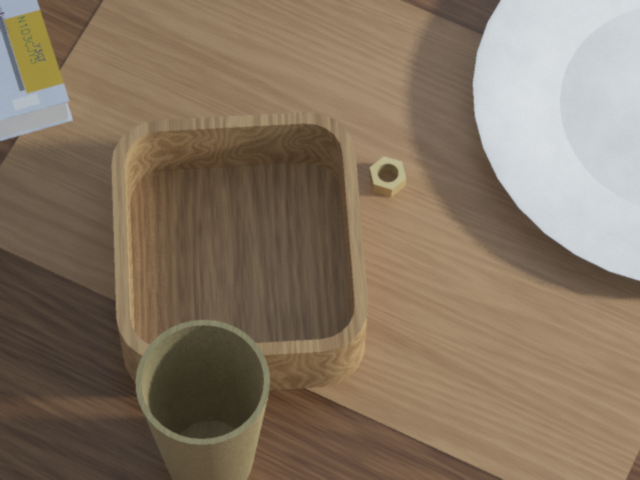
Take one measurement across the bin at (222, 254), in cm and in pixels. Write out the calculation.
Real size ≈ 13.6 cm
Endpoints: (115, 260), (362, 247)
Size in pixels = √((362 − 115)² + (260 − 247)²) = 247 px
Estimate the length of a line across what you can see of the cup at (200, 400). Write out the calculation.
Real size ≈ 6.5 cm
Endpoints: (138, 400), (266, 400)
Size in pixels = 266 − 138 = 128 px
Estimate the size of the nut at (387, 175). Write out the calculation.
Real size ≈ 2.3 cm
Endpoints: (383, 157), (392, 195)
Size in pixels = √((392 − 383)² + (195 − 157)²) = 39 px
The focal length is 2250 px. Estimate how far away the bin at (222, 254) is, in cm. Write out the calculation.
Distance from the camera = focal length × real size ÷ size in pixels = 2250 × 13.6 ÷ 247 = 123.9 cm
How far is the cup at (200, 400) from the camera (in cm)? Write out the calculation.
Distance from the camera = focal length × real size ÷ size in pixels = 2250 × 6.5 ÷ 128 = 114.3 cm
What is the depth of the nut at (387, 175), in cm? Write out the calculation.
Distance from the camera = focal length × real size ÷ size in pixels = 2250 × 2.3 ÷ 39 = 132.7 cm
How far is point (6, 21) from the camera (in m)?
1.336
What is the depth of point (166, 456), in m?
1.184
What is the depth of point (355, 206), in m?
1.256
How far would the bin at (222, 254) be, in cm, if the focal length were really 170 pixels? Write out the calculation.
Distance from the camera = focal length × real size ÷ size in pixels = 170 × 13.6 ÷ 247 = 9.4 cm
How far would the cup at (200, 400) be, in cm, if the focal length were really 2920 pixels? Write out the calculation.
Distance from the camera = focal length × real size ÷ size in pixels = 2920 × 6.5 ÷ 128 = 148.3 cm
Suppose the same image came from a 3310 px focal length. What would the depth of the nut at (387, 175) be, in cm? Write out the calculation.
Distance from the camera = focal length × real size ÷ size in pixels = 3310 × 2.3 ÷ 39 = 195.2 cm
